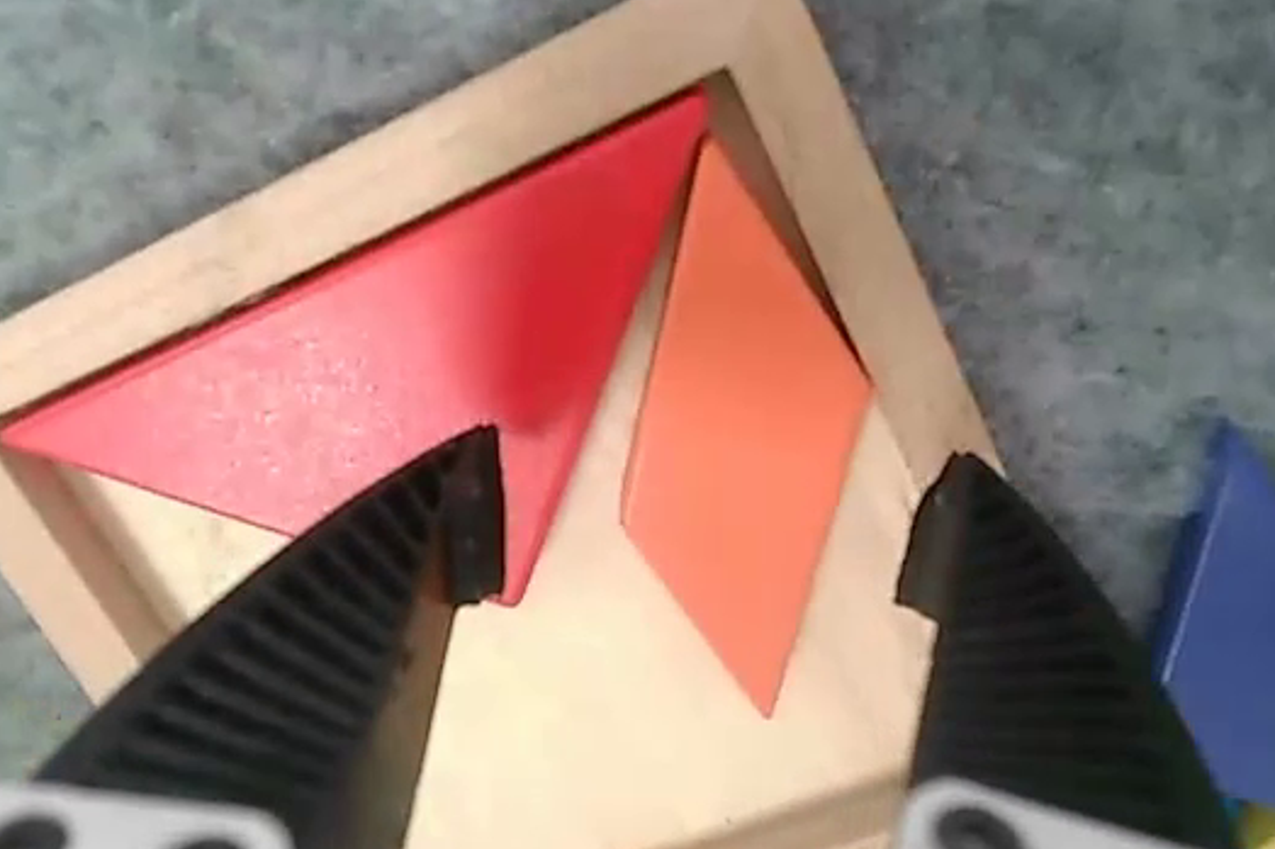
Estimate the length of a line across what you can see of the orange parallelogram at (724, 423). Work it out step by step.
Actual size ≈ 2.7 cm
Edge pixels: (640, 404), (851, 453)
Size in the image = √((851 - 640)² + (453 - 404)²) = 217 px
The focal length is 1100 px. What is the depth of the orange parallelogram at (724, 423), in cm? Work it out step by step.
Distance from the camera = focal length · actual size / size in the image = 1100 · 2.7 / 217 = 13.7 cm
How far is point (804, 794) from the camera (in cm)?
15.6
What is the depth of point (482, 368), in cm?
13.5
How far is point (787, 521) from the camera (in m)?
0.140
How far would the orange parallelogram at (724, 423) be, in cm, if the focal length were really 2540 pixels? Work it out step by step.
Distance from the camera = focal length · actual size / size in the image = 2540 · 2.7 / 217 = 31.6 cm
